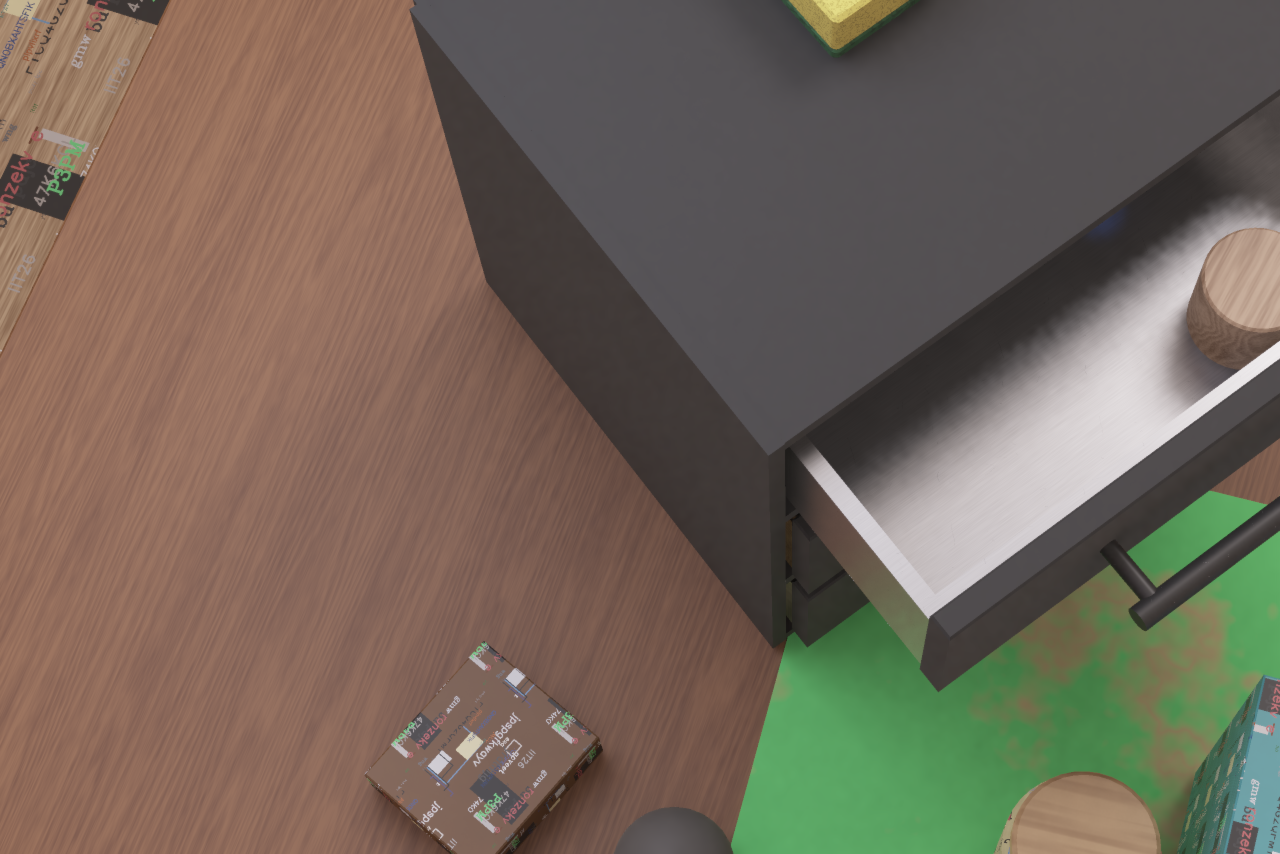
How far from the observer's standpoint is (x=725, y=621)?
1.23 m

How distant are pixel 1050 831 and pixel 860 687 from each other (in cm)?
17.5

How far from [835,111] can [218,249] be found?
42.7 cm

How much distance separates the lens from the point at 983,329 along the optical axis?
1.07 meters

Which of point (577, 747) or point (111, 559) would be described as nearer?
point (577, 747)

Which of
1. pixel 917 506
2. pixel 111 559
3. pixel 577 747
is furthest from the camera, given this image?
pixel 111 559

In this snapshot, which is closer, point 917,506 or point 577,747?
point 917,506

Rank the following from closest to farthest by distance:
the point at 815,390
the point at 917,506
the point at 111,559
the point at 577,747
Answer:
the point at 815,390
the point at 917,506
the point at 577,747
the point at 111,559

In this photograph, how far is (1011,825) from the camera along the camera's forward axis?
1079 millimetres

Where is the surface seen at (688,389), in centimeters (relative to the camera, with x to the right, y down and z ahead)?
(1.9, -1.5, 101.7)

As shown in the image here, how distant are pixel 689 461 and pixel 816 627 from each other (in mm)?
128

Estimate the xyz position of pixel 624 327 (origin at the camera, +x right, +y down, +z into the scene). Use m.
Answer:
(-0.006, -0.041, 1.054)

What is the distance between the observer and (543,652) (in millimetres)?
1233

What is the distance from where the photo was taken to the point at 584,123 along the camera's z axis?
1.01 m

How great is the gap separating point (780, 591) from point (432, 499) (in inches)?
8.20

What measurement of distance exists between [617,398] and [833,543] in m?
0.18

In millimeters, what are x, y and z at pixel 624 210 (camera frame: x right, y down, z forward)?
(-6, -85, 1001)

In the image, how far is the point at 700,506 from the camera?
1.16m

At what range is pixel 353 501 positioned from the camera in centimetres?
126.5

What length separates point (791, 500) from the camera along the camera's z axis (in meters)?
1.05

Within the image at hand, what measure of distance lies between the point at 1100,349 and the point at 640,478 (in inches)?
10.99

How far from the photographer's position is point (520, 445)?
1.27 m
